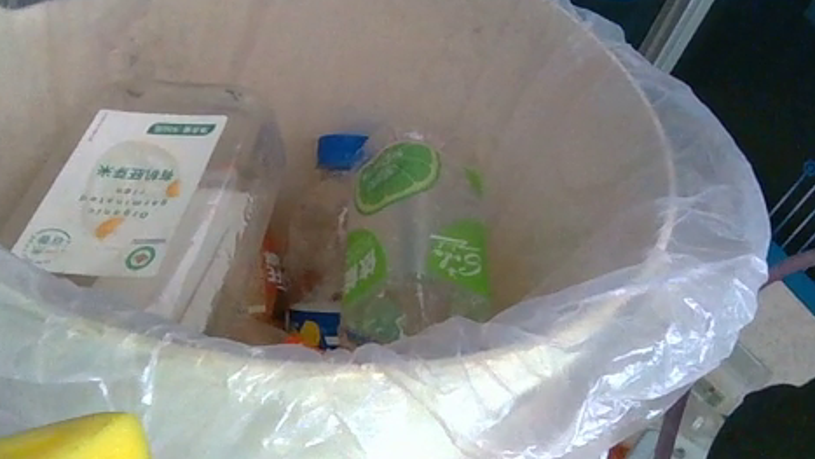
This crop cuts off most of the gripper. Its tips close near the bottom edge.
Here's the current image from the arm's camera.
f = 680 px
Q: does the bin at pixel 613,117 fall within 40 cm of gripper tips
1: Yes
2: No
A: 1
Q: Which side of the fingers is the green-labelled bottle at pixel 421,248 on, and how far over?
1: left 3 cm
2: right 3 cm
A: 1
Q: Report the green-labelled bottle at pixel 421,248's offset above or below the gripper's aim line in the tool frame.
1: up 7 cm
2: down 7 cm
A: 2
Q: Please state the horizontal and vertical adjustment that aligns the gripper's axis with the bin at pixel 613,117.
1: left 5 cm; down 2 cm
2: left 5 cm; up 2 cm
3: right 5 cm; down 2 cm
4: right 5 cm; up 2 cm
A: 3
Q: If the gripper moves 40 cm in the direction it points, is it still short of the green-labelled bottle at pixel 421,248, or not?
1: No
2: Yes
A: 1
